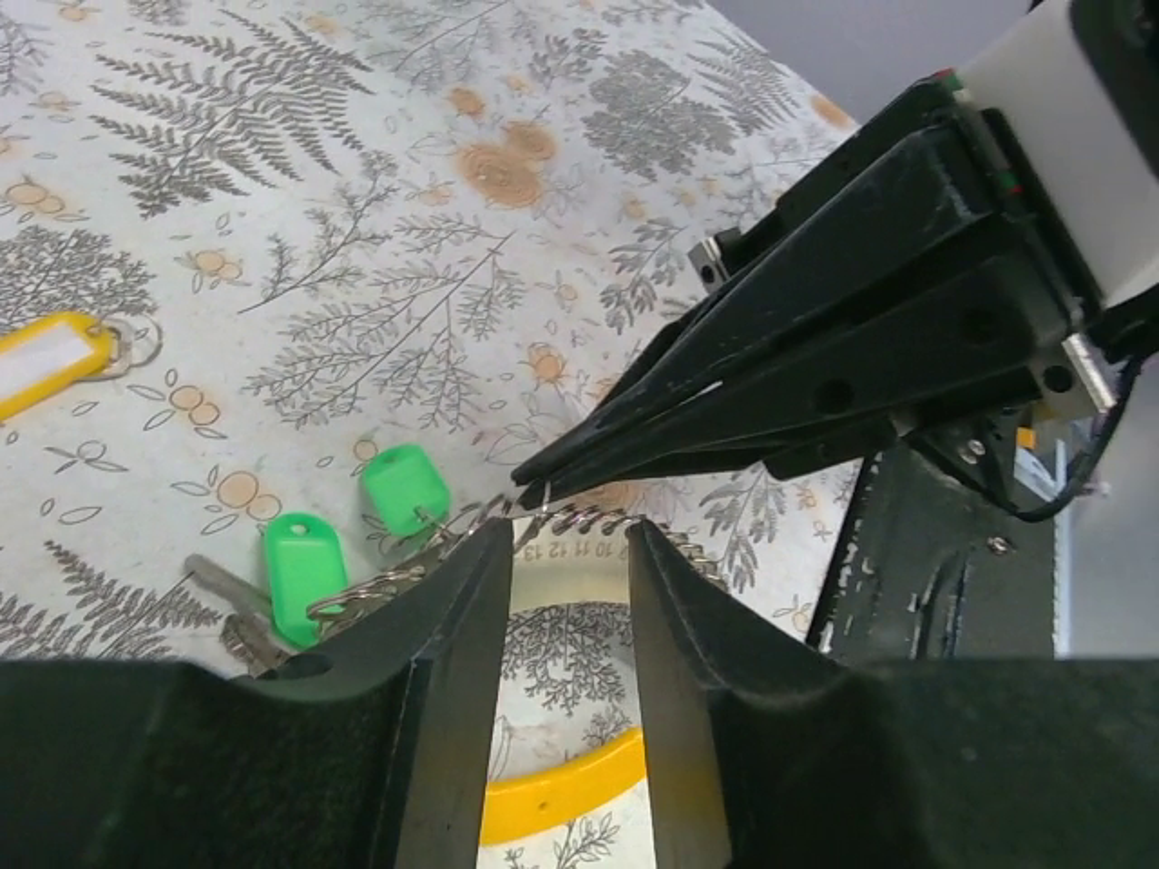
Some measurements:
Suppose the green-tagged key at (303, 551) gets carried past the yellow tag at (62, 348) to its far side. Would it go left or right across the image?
Left
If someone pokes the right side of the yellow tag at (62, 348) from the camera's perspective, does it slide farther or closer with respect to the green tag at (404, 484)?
Farther
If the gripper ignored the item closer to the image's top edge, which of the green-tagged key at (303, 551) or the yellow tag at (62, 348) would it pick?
The green-tagged key
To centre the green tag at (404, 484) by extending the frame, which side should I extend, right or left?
Left
